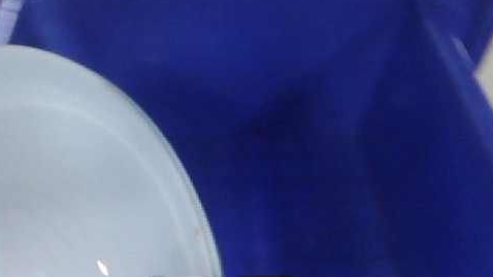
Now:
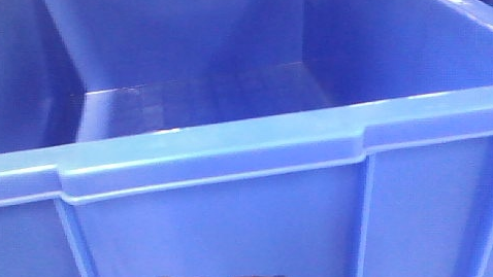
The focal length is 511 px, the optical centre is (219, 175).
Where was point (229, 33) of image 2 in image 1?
[273, 97]
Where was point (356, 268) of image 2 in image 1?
out of view
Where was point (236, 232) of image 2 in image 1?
out of view
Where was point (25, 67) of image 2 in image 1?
hidden
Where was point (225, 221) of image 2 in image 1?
out of view
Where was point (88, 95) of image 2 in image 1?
hidden
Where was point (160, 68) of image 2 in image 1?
[181, 121]
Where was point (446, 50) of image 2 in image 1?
out of view
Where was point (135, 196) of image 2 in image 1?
out of view
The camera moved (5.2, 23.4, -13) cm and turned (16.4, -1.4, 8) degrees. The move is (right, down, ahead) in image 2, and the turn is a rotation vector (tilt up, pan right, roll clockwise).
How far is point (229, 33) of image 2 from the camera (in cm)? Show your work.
Match in image 1: (273, 97)
Lens distortion: small
Corrected for the turn = (273, 97) rotated by (-16.4, 1.4, -8) degrees = (284, 236)
Parallax in y = 236 − 33 = 203 px
Pixels from centre = 236 − 175 = 61 px
Depth = (focal length × move down − pixels from centre × move ahead) ÷ parallax = (511 × 23.4 − 61 × (-13)) ÷ 203 = (11957.4 − (-793)) ÷ 203 = 12750.4 ÷ 203 = 62.8 cm
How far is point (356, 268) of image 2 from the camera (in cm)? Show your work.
Match in image 1: out of view, so can't triangulate
Depth ≈ 26.7 cm
